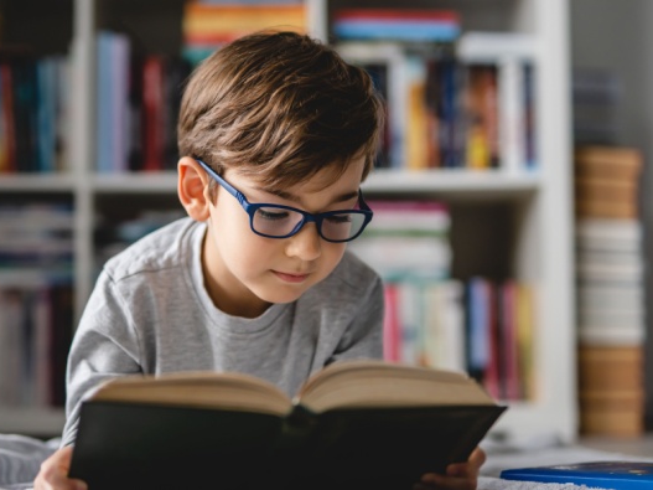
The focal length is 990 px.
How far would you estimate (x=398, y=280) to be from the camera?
80.2 inches

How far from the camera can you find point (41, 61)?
2.04m

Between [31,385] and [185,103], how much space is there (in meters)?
1.07

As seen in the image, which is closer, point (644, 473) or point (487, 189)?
point (644, 473)

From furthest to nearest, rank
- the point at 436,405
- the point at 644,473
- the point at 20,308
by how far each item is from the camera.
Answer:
the point at 20,308, the point at 644,473, the point at 436,405

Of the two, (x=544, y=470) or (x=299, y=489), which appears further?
(x=544, y=470)

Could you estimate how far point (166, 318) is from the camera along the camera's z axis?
1.17 metres

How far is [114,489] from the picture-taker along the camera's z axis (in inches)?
29.7

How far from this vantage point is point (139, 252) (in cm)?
121

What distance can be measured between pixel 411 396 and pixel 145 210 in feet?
5.47

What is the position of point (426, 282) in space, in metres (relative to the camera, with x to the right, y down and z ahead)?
(0.21, 0.08, 2.04)

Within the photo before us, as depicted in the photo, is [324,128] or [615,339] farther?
[615,339]

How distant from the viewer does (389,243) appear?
6.65ft

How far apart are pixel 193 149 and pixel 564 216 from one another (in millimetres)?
1105

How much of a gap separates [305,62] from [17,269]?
3.85 ft

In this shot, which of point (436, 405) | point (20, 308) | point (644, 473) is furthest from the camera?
point (20, 308)

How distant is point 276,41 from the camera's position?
43.4 inches

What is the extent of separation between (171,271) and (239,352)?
0.13m

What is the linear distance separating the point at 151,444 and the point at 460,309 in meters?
1.39

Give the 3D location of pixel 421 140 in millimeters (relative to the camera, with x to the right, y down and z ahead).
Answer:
(199, -217, 2064)

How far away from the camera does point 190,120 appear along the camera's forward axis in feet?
3.67

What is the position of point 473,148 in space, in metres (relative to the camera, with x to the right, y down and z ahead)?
(0.31, -0.20, 2.07)

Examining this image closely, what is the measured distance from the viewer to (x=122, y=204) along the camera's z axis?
2.26 meters
